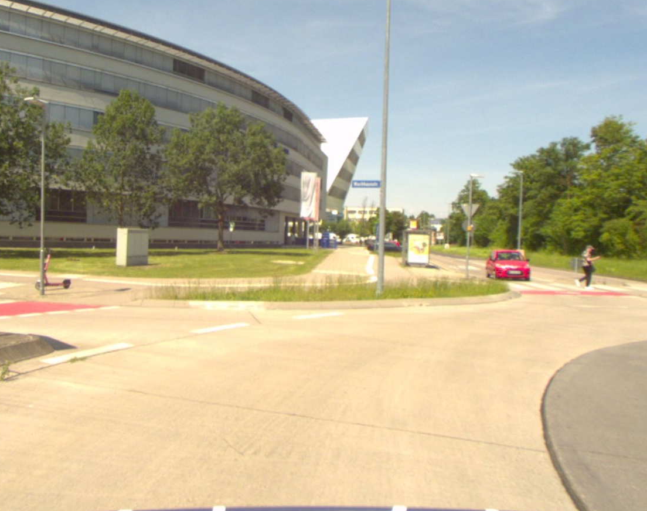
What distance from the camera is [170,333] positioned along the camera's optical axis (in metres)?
9.32

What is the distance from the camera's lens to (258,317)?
12.4 metres

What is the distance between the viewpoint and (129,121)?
32.0 meters

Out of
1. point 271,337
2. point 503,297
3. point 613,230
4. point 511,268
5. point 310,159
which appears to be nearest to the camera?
point 271,337

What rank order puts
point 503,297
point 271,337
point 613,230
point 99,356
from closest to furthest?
point 99,356, point 271,337, point 503,297, point 613,230

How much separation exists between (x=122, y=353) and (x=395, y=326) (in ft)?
20.9

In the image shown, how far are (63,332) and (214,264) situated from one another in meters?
16.1

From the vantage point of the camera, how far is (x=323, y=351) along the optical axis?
871cm

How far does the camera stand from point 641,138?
7300 cm

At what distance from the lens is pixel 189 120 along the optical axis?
48.1 m

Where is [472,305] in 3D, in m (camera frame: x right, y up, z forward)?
(3.82, -1.36, 15.89)

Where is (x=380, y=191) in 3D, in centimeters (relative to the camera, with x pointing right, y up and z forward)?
(132, 175, 1510)

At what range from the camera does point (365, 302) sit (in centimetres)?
1459

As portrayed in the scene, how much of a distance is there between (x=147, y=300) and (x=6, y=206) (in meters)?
23.3

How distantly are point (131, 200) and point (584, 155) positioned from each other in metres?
69.6

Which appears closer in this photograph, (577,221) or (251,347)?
(251,347)

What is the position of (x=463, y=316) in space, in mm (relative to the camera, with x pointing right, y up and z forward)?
(3220, -1504, 14255)

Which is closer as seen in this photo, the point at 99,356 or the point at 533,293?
the point at 99,356

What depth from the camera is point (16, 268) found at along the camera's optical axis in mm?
20114

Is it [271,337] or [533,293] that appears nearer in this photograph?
[271,337]

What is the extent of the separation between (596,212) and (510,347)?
63699 mm

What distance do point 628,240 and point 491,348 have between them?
5392 cm

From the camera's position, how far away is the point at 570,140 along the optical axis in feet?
272
